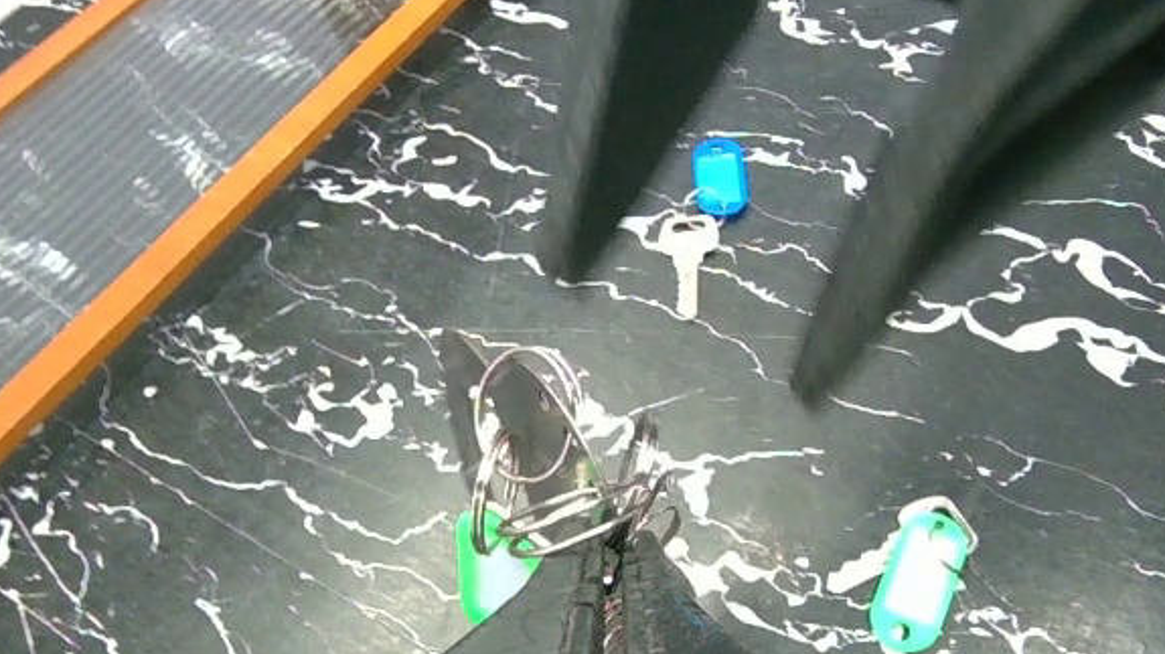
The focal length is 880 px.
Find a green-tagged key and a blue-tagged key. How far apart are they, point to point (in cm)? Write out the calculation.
Green-tagged key: pixel (937, 541), depth ≈ 29.1 cm
Blue-tagged key: pixel (722, 177), depth ≈ 38.2 cm
Offset in the image plane ≈ 16.0 cm
Depth offset = 38.2 - 29.1 = 9.1 cm
Distance = sqrt(offset in the image plane^2 + depth offset^2) = sqrt(16.0^2 + 9.1^2) = 18.4 cm
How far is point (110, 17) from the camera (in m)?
0.468
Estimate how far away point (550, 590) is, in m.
0.108
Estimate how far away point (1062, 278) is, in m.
0.344
